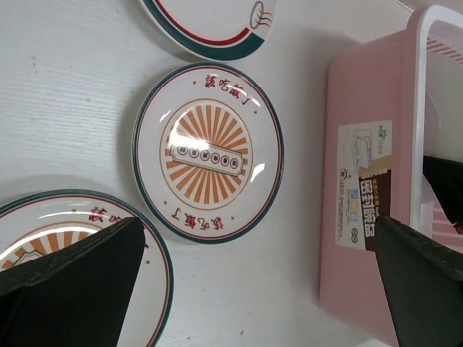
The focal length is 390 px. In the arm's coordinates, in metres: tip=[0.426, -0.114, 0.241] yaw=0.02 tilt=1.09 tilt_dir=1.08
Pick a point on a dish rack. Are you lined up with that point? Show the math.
Dish rack: pixel (375, 82)
Where the gripper would land if lowered vertically: (80, 204)
Error right in the image ≈ 0.296 m
Error up in the image ≈ 0.130 m
Image right, in the arm's axes = (cos(yaw), sin(yaw)) = (cos(0.02), sin(0.02)) = (1.000, 0.020)
Image up, in the arm's axes = (-sin(yaw), cos(yaw)) = (-0.020, 1.000)
Move = error right × image right + error up × image up = 0.296 × (1.000, 0.020) + 0.130 × (-0.020, 1.000) = (0.293, 0.136) m
Target = tip + move = (0.426, -0.114) + (0.293, 0.136) = (0.719, 0.022) m
Distance to move = √(0.293² + 0.136²) = 0.323 m
Lined up (within 0.02 m)? 0.323 ≥ 0.02, so no
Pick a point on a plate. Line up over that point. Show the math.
Plate: pixel (207, 137)
Where the gripper would land if lowered vertically: (80, 204)
Error right in the image ≈ 0.122 m
Error up in the image ≈ 0.062 m
Image right, in the arm's axes = (cos(yaw), sin(yaw)) = (cos(0.02), sin(0.02)) = (1.000, 0.020)
Image up, in the arm's axes = (-sin(yaw), cos(yaw)) = (-0.020, 1.000)
Move = error right × image right + error up × image up = 0.122 × (1.000, 0.020) + 0.062 × (-0.020, 1.000) = (0.121, 0.064) m
Target = tip + move = (0.426, -0.114) + (0.121, 0.064) = (0.547, -0.050) m
Distance to move = √(0.121² + 0.064²) = 0.137 m
Lined up already (within 0.02 m)? 0.137 ≥ 0.02, so no
